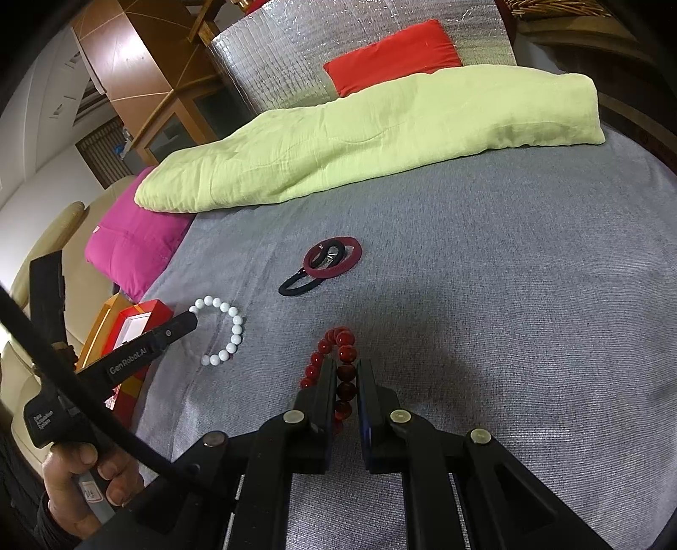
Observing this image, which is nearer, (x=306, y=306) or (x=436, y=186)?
(x=306, y=306)

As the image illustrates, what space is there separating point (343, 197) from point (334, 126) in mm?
117

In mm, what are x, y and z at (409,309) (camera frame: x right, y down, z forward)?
(43, 7, 165)

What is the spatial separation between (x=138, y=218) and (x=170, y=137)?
1.848 ft

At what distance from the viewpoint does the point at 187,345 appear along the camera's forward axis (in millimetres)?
256

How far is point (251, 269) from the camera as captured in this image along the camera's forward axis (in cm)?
29.4

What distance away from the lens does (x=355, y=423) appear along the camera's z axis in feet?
0.43

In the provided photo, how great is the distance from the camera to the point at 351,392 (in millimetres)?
113

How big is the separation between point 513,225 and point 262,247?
27.6 cm

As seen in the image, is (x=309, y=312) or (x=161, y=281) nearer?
(x=309, y=312)

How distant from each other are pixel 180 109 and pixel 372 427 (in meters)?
1.07

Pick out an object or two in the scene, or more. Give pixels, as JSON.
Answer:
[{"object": "red bead bracelet", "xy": [334, 343]}]

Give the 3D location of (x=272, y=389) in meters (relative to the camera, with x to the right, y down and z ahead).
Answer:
(-0.050, 0.065, 0.170)

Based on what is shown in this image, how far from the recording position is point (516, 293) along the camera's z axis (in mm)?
136

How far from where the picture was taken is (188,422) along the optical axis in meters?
0.18

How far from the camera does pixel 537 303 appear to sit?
12.6 cm

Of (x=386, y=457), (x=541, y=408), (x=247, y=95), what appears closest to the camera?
(x=386, y=457)

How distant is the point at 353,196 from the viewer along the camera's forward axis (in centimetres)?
30.0
